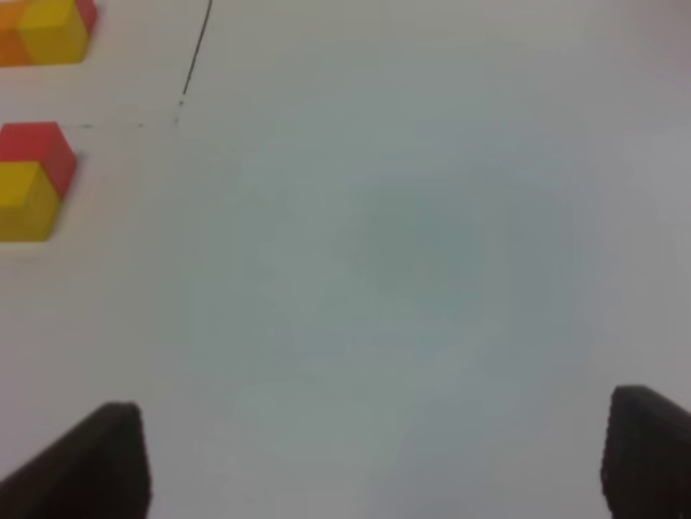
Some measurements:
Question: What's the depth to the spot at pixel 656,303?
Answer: Seen from the camera, the spot at pixel 656,303 lies at a depth of 41 cm.

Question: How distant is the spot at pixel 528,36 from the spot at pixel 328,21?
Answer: Measured in 3D, the distance from the spot at pixel 328,21 to the spot at pixel 528,36 is 19 cm.

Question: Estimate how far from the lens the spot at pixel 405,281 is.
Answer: From the lens, the spot at pixel 405,281 is about 43 cm away.

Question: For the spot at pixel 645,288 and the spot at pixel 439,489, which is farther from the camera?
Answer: Comparing the spot at pixel 645,288 with the spot at pixel 439,489, the object at greater depth is the spot at pixel 645,288.

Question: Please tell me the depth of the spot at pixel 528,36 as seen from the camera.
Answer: The spot at pixel 528,36 lies at roughly 59 cm from the camera.

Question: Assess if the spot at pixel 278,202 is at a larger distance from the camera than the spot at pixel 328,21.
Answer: No

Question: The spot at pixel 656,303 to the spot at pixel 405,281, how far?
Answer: The spot at pixel 405,281 lies at a distance from the spot at pixel 656,303 of about 16 cm.

